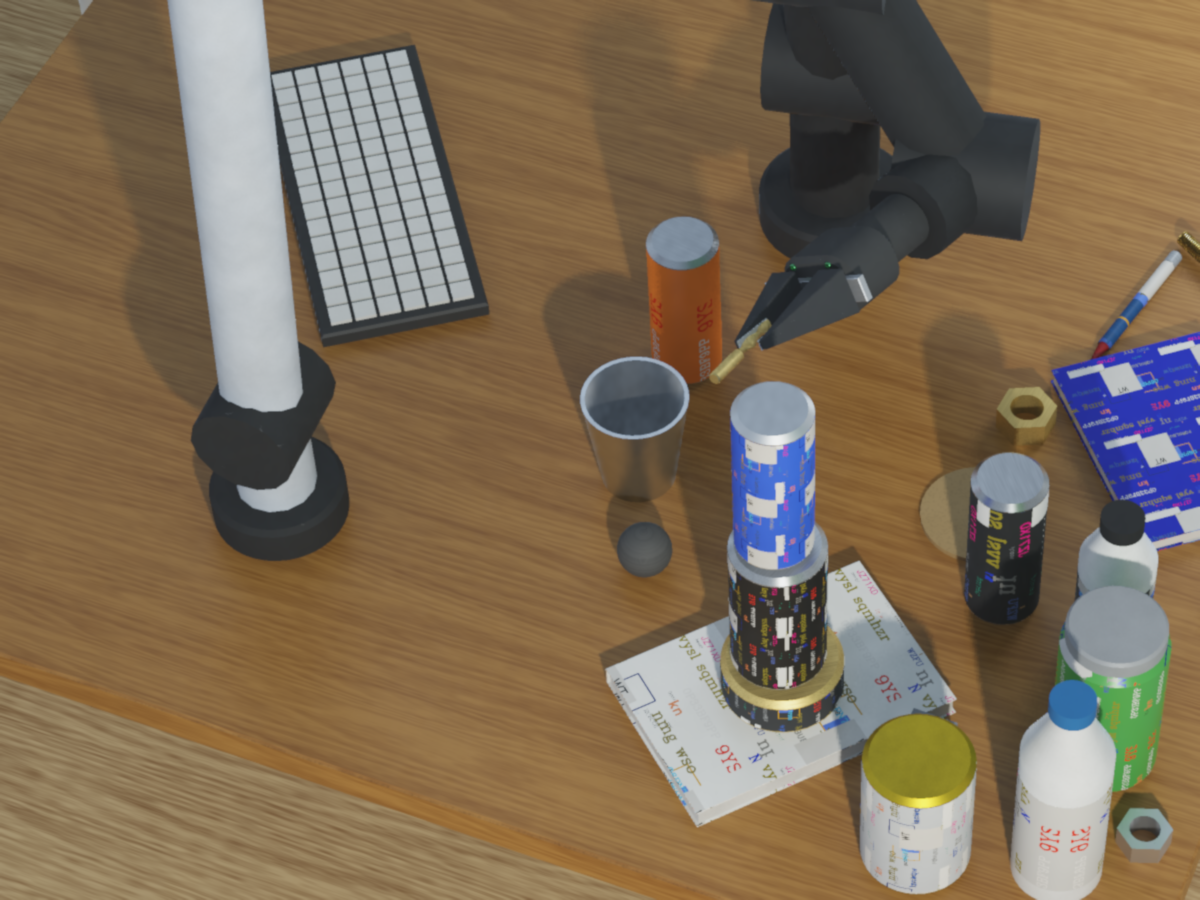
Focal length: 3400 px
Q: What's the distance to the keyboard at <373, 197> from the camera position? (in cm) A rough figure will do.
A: 268 centimeters
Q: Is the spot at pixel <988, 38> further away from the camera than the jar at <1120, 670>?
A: yes
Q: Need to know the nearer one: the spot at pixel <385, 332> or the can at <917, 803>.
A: the can at <917, 803>
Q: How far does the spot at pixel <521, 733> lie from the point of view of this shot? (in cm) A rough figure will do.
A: 236 centimeters
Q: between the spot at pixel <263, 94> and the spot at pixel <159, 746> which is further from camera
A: the spot at pixel <159, 746>
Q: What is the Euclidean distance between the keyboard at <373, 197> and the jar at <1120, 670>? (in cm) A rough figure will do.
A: 78 centimeters
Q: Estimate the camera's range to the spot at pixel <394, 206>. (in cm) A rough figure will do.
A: 267 centimeters
